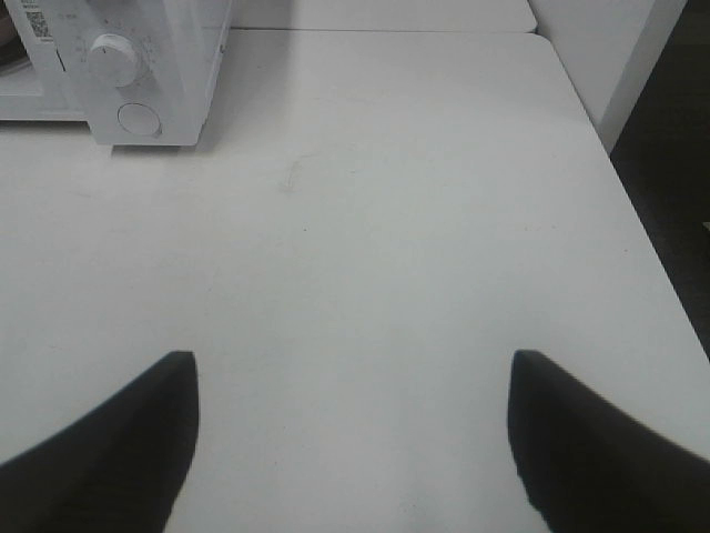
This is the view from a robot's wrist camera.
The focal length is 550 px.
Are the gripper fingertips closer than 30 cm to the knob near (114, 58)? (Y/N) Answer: N
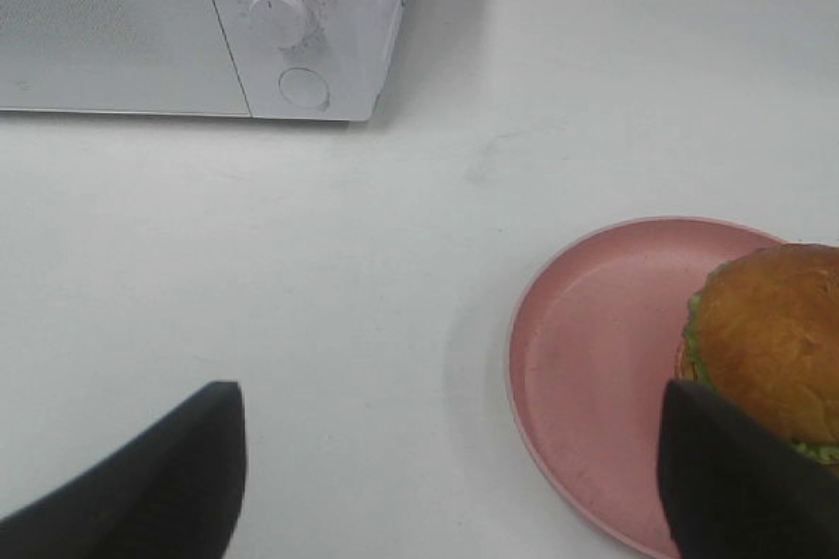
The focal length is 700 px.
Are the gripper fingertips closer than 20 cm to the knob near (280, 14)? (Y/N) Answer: N
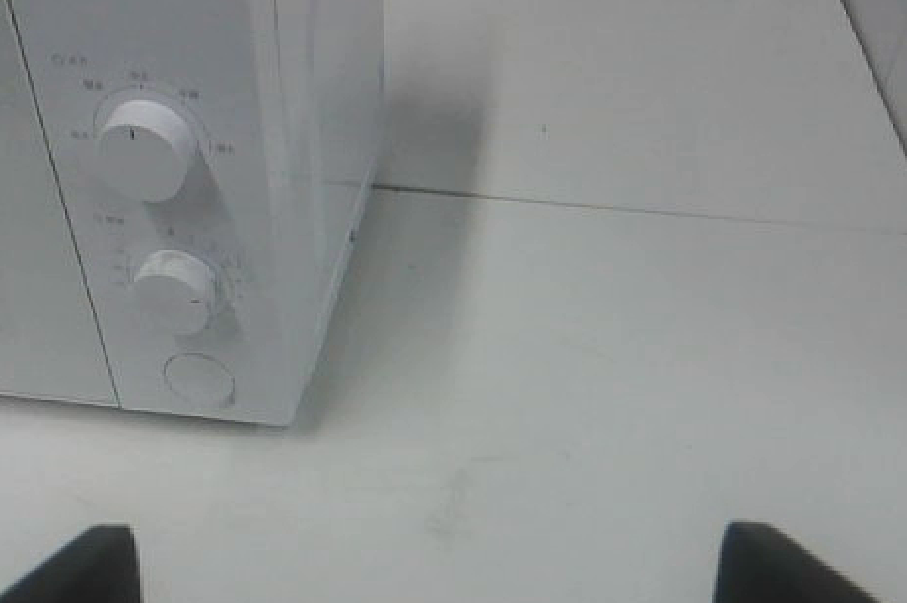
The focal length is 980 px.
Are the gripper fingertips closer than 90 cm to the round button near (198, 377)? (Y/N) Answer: Y
